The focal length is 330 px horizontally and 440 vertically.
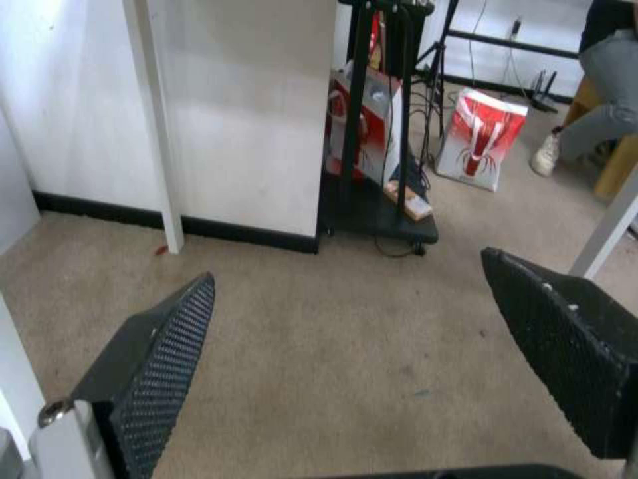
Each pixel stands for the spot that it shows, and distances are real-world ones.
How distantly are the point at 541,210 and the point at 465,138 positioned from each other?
17.34 inches

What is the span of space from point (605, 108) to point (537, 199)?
0.415 m

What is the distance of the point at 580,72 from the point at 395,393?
118.67 inches

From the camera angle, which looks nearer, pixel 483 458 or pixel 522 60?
pixel 483 458

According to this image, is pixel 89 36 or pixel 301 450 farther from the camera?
pixel 89 36

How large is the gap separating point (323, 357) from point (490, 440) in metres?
0.402

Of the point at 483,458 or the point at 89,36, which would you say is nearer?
the point at 483,458

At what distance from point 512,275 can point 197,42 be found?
0.868 meters

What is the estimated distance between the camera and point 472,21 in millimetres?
2551

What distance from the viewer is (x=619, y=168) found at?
5.414 feet

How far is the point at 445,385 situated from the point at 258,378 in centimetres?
46.1

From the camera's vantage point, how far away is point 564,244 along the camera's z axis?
1313mm

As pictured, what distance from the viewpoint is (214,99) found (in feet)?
2.784

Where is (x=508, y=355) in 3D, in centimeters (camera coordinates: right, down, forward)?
(52.1, 22.9, 89.4)

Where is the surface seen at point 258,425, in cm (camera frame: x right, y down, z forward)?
(-13.4, 28.4, 67.8)

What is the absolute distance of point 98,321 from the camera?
0.790 meters

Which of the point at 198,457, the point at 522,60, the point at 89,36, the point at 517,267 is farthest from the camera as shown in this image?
the point at 522,60

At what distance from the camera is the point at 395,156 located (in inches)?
42.03

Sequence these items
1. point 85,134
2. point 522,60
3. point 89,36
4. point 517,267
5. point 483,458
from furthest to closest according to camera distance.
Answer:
1. point 522,60
2. point 85,134
3. point 89,36
4. point 483,458
5. point 517,267

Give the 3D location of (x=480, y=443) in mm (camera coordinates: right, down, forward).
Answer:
(354, 330, 716)

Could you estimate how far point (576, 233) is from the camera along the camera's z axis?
1390 mm

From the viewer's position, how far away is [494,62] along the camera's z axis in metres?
2.629

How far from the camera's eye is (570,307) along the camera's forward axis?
7.9cm
